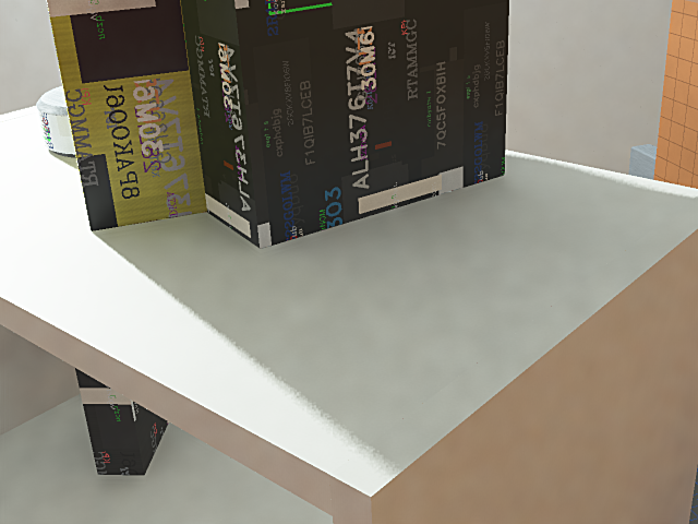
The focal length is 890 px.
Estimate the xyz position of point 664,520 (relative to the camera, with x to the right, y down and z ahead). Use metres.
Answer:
(0.189, 0.154, 0.532)

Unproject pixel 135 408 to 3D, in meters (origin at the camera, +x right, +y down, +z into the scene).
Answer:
(-0.163, 0.112, 0.678)

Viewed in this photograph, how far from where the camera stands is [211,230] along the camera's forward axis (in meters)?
0.473

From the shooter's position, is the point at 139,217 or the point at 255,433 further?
the point at 139,217

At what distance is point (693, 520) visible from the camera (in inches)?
25.54

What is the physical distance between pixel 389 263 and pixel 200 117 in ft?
0.427

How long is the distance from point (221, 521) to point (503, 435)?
1.205ft

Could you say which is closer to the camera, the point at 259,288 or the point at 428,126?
the point at 259,288

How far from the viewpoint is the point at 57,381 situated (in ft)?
2.579

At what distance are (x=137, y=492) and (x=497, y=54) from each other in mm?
424

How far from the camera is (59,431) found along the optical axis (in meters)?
0.757

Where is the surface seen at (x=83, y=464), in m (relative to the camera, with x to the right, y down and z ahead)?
(-0.214, 0.163, 0.715)

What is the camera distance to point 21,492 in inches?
27.04

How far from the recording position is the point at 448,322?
37.2cm

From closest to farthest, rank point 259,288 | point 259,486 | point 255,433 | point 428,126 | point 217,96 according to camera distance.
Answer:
point 255,433
point 259,288
point 217,96
point 428,126
point 259,486

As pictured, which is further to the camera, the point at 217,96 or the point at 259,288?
the point at 217,96

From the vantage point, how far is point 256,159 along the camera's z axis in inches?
16.88

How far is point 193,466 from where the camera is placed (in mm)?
705

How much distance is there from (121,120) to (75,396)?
415 mm

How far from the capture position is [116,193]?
476mm

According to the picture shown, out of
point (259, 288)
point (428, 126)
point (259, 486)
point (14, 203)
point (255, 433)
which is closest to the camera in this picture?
point (255, 433)

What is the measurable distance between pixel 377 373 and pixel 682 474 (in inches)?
11.27

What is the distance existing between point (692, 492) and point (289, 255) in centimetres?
31.4
